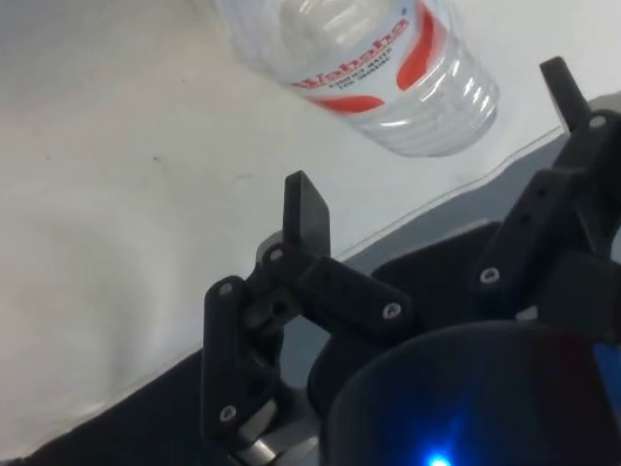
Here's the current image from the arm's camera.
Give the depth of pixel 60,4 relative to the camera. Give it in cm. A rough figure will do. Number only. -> 24
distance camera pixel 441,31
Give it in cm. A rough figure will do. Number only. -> 24
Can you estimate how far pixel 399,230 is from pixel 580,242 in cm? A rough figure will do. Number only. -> 52
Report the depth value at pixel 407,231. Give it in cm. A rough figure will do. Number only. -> 68
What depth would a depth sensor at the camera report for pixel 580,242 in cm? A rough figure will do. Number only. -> 15
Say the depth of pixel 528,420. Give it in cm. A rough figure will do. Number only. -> 10
